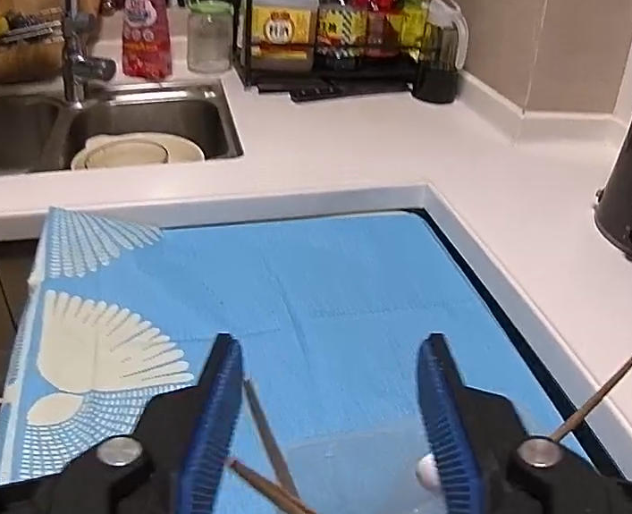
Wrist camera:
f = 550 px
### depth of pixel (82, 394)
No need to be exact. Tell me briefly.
About 0.45 meters.

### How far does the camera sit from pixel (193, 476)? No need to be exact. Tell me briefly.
Around 0.08 meters.

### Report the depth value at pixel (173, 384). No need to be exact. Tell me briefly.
0.48 meters from the camera.

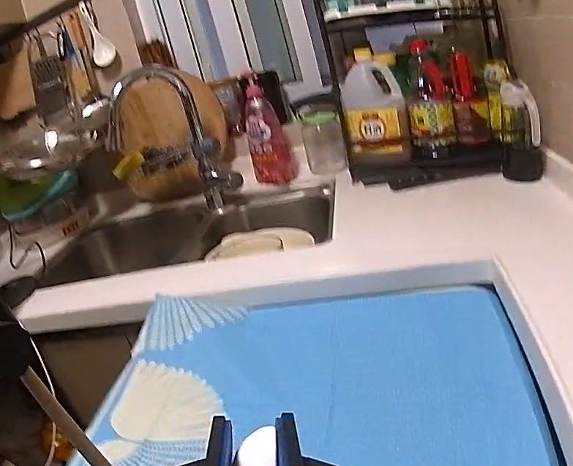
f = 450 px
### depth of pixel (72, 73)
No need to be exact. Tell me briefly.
About 1.09 meters.

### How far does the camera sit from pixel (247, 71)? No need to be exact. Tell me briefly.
Around 1.08 meters.

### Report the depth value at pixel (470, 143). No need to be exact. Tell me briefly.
0.92 meters from the camera.

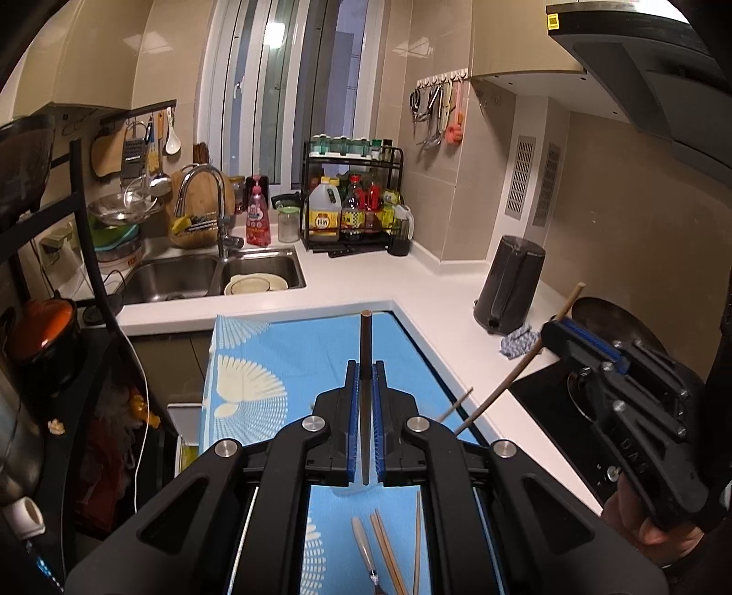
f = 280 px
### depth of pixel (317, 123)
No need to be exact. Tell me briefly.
About 1.07 meters.

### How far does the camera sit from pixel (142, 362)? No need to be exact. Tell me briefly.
Around 0.62 meters.

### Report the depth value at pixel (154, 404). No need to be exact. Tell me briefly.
0.69 meters from the camera.

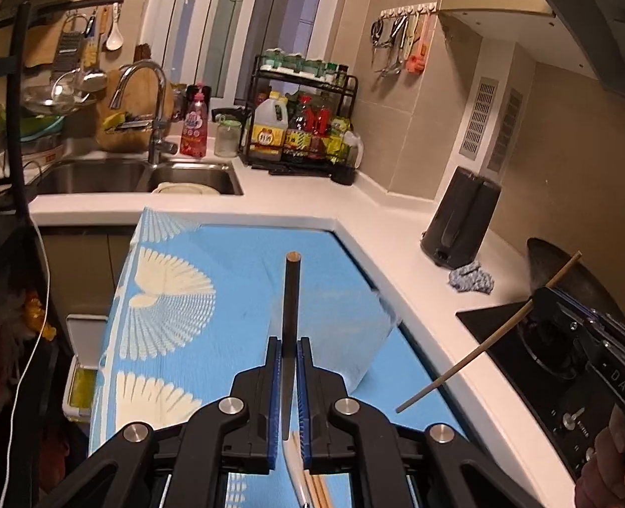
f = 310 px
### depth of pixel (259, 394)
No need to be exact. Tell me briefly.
About 0.08 meters.

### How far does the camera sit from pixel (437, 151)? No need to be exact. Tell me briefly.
Around 0.95 meters.

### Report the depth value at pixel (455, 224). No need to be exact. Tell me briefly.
0.66 meters from the camera.

